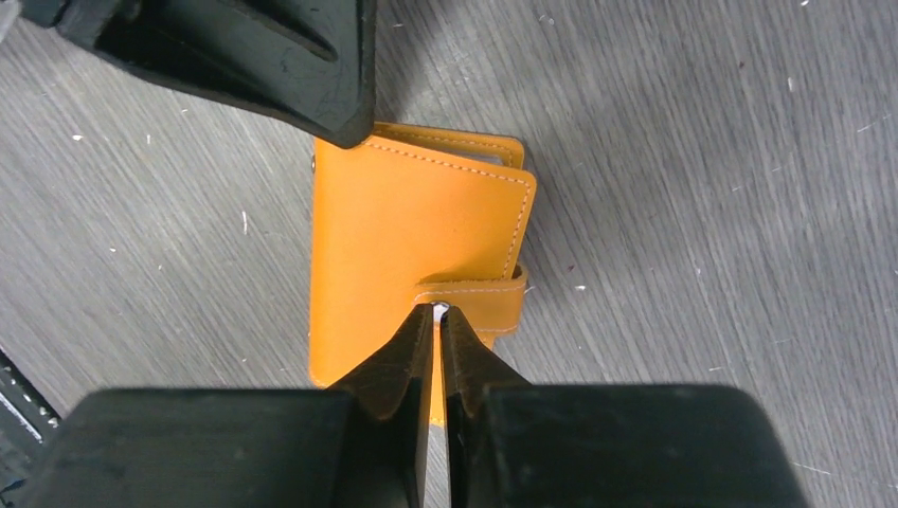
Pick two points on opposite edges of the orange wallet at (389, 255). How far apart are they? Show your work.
Actual size ≈ 7.5 cm
Edges: (311, 253), (517, 259)
Size in the image = √((517 − 311)² + (259 − 253)²) = 206 px
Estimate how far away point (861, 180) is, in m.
0.144
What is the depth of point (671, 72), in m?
0.141
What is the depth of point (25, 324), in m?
0.232
